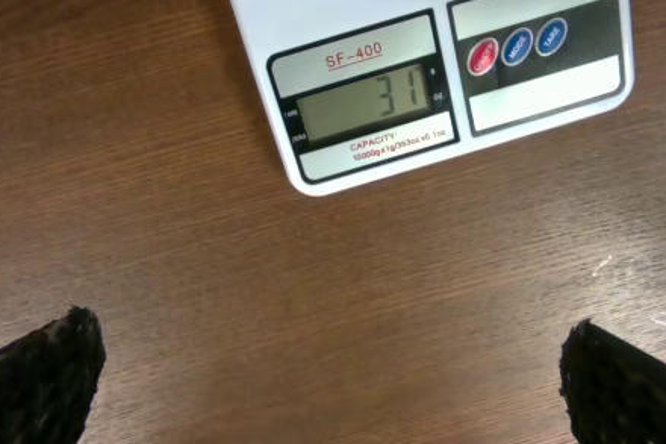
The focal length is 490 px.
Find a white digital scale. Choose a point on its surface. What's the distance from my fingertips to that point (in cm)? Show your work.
Where the fingertips would meet: pixel (336, 347), depth ≈ 9.5 cm
White digital scale: pixel (433, 9), depth ≈ 19.0 cm
Ahead = object depth − fingertip depth = 19.0 − 9.5 = 9.5 cm
Right of the fingertips ≈ 3.7 cm
Down from the fingertips ≈ -9.7 cm
Straight-line distance = √(ahead² + right² + down²) = √(9.5² + 3.7² + (-9.7)²) = 14.1 cm
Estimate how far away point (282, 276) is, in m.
0.232
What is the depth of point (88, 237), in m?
0.224
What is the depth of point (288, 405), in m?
0.245
